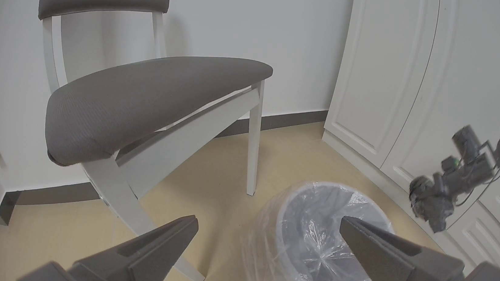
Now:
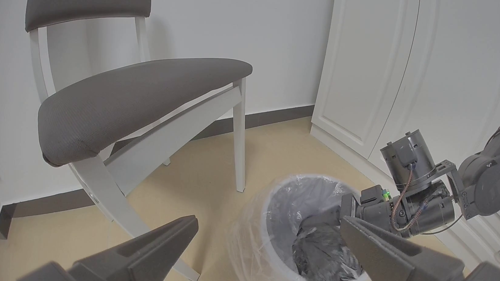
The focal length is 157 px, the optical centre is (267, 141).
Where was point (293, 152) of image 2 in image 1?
[304, 157]
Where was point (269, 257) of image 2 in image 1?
[284, 268]
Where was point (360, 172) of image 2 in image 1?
[372, 181]
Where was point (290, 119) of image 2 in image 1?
[302, 124]
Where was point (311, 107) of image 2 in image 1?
[325, 112]
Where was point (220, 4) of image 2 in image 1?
[238, 4]
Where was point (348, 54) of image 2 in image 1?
[365, 60]
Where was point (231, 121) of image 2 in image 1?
[246, 122]
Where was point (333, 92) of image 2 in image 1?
[348, 98]
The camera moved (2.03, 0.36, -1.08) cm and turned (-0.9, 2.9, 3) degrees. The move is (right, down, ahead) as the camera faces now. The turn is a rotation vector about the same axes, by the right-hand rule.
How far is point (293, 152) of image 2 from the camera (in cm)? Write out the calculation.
Match in image 1: (304, 157)
Lens distortion: small
Without the rotation = (304, 157) rotated by (0.9, -2.9, -3) degrees = (296, 153)
Shift in x = 296 - 293 = 3 px, too small to triangulate
Depth by eye: about 80.9 cm
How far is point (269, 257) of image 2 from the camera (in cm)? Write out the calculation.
Match in image 1: (284, 268)
Lens distortion: too large to triangulate
Depth by eye: about 19.6 cm
